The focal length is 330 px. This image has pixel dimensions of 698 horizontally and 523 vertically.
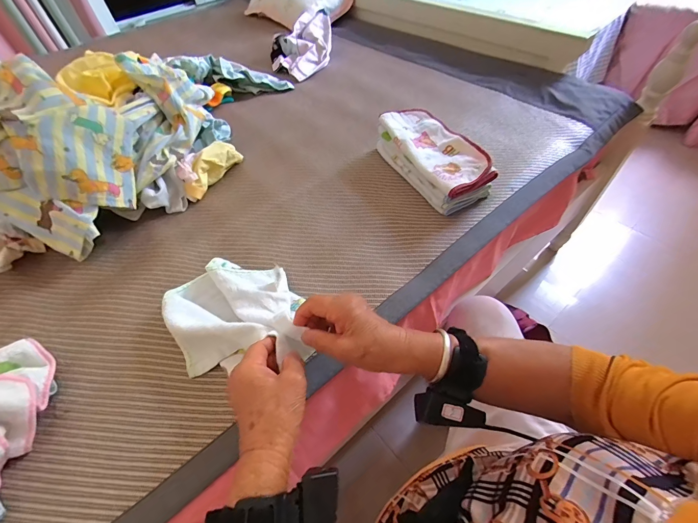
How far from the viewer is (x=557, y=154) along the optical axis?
2.274 ft

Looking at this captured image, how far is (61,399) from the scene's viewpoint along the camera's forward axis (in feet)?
1.483

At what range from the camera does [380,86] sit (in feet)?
2.941

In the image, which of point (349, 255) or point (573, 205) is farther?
point (573, 205)

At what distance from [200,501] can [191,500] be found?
0.010 m

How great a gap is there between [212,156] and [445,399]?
24.65 inches

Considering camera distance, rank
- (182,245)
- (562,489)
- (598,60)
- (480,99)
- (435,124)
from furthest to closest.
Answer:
(598,60) → (480,99) → (435,124) → (182,245) → (562,489)

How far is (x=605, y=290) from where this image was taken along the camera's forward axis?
1564 millimetres

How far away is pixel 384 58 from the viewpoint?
97.7 centimetres

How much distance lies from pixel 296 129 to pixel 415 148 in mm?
324

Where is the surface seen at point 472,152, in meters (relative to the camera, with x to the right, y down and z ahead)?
(0.224, -0.198, 0.598)

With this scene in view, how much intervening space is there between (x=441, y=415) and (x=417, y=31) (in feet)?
4.022

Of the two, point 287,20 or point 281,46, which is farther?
point 287,20

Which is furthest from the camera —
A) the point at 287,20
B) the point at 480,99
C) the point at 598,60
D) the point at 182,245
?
the point at 598,60

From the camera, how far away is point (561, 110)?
761 millimetres

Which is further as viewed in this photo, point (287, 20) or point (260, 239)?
point (287, 20)

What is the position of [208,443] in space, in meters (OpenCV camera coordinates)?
(-0.174, 0.226, 0.408)

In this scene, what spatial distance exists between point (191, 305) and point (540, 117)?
838mm

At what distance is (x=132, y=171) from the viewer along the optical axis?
60.7 centimetres

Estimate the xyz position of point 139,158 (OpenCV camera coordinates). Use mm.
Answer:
(-410, -201, 642)

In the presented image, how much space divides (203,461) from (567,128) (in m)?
0.912

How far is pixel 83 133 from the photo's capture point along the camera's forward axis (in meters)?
0.550

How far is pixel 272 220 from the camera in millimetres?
633
